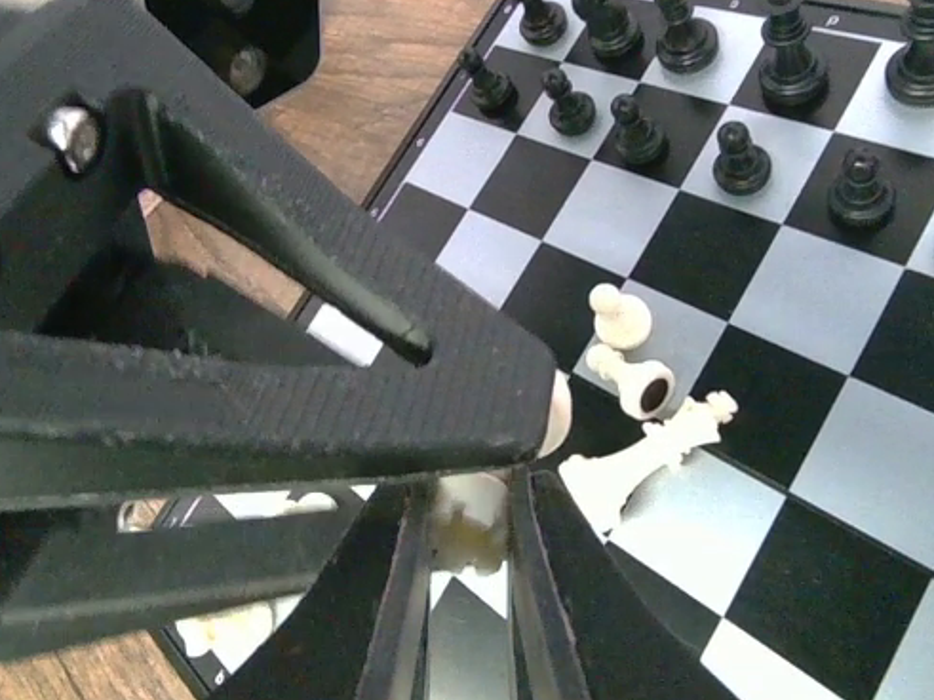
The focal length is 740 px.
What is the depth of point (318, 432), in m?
0.073
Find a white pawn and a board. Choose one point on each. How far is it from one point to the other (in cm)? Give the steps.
White pawn: at (621, 314), depth ~ 19.9 cm
Board: at (862, 548), depth ~ 16.4 cm
Gap in the image plane ~ 6.8 cm
Depth gap = 19.9 - 16.4 = 3.5 cm
Straight-line distance = sqrt(gap in the image plane**2 + depth gap**2) = sqrt(6.8**2 + 3.5**2) = 7.6 cm
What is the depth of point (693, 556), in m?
0.178
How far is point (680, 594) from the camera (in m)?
0.176
